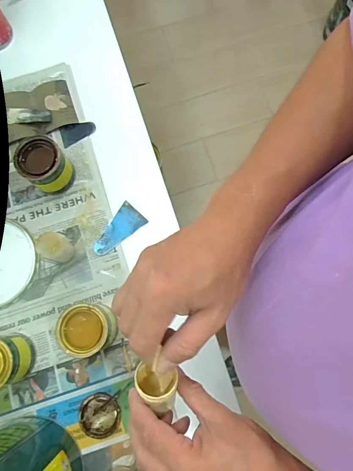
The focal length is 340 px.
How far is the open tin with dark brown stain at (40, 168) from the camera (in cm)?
54.5
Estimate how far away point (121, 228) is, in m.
0.57
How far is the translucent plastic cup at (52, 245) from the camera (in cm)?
52.1
